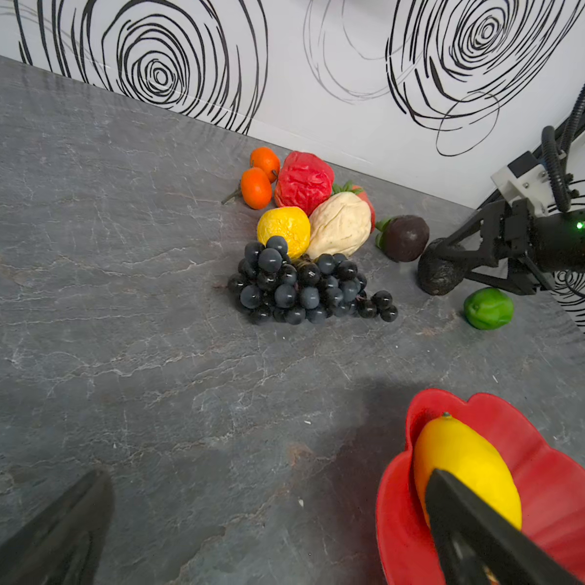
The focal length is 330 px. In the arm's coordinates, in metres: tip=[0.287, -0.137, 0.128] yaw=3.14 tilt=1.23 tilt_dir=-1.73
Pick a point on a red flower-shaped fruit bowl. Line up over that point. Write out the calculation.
Red flower-shaped fruit bowl: pixel (565, 507)
Spot straight below the gripper: (181, 542)
Offset right in the picture ≈ 0.302 m
Offset up in the picture ≈ 0.030 m
Picture right, in the arm's axes = (cos(yaw), sin(yaw)) = (cos(3.14), sin(3.14)) = (-1.000, 0.002)
Picture up, in the arm's axes = (-sin(yaw), cos(yaw)) = (-0.002, -1.000)
Move = offset right × picture right + offset up × picture up = 0.302 × (-1.000, 0.002) + 0.030 × (-0.002, -1.000) = (-0.302, -0.029) m
New position = tip + move = (0.287, -0.137) + (-0.302, -0.029) = (-0.015, -0.166) m
Length of the move = √((-0.302)² + (-0.029)²) = 0.303 m
Lined up already (within 0.02 m)? 0.303 ≥ 0.02, so no
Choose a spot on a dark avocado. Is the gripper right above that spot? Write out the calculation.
Dark avocado: pixel (436, 276)
Spot straight below the gripper: (181, 542)
Offset right in the picture ≈ 0.275 m
Offset up in the picture ≈ 0.272 m
Picture right, in the arm's axes = (cos(yaw), sin(yaw)) = (cos(3.14), sin(3.14)) = (-1.000, 0.002)
Picture up, in the arm's axes = (-sin(yaw), cos(yaw)) = (-0.002, -1.000)
Move = offset right × picture right + offset up × picture up = 0.275 × (-1.000, 0.002) + 0.272 × (-0.002, -1.000) = (-0.276, -0.271) m
New position = tip + move = (0.287, -0.137) + (-0.276, -0.271) = (0.011, -0.408) m
Length of the move = √((-0.276)² + (-0.271)²) = 0.387 m
Lined up (within 0.02 m)? 0.387 ≥ 0.02, so no
